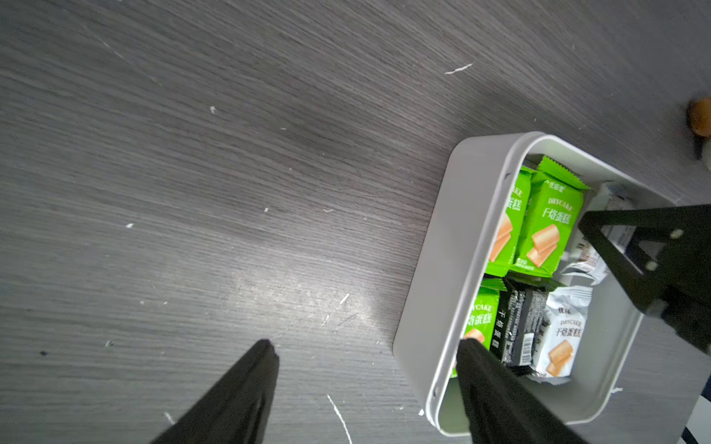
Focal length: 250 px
Operator: Which gripper side, left or right, should face away from the white packet at pixel (x=559, y=335) for a sideways push, as the camera sees it?
Robot: Left.
Operator: Should a hand pushing the green cookie packet at pixel (x=482, y=318) toward the gripper rest on its right side, camera's view?
Robot: Yes.
Operator: After a left-right mirror of this image, would the part of the storage box at pixel (x=485, y=159) sit in the right or left half?
Robot: Left.
Operator: Which way, right or left, should a helper shove the white packet at pixel (x=559, y=335), as seen by the camera, so the gap between it and the gripper shrinks?
Robot: Left.
